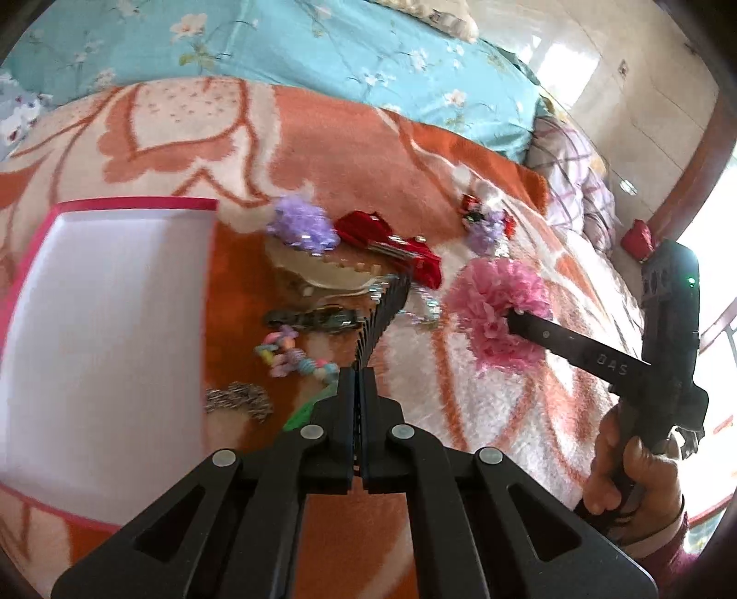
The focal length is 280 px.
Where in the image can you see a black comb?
(383, 317)

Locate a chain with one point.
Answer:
[240,398]

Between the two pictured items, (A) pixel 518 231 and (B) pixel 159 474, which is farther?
(A) pixel 518 231

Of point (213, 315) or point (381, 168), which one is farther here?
point (381, 168)

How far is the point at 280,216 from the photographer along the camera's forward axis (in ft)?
0.85

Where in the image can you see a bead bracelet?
[295, 357]

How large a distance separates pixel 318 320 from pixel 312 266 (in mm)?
49

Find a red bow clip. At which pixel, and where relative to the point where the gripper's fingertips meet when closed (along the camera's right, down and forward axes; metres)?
[392,243], offset (0.040, -0.097, 0.167)

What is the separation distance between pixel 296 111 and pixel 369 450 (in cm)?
48.7

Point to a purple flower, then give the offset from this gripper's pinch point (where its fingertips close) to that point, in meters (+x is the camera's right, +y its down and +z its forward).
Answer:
(302, 224), offset (-0.049, -0.108, 0.128)

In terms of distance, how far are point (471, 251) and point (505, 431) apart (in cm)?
24.0

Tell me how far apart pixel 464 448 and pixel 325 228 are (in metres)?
0.24

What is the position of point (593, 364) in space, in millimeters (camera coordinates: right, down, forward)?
(129, 34, 111)

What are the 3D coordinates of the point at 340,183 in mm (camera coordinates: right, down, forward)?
(-19, -164, 369)

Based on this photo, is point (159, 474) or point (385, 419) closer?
point (385, 419)

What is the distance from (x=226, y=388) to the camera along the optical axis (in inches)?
7.80

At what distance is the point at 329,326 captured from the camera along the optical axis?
0.782 ft

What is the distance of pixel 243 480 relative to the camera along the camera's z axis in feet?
0.20

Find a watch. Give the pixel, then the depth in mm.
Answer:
(313,318), 245 mm

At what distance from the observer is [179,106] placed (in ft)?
1.01

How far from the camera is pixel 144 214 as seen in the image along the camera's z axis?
0.23 meters

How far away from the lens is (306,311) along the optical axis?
10.02 inches

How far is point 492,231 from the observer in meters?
0.34
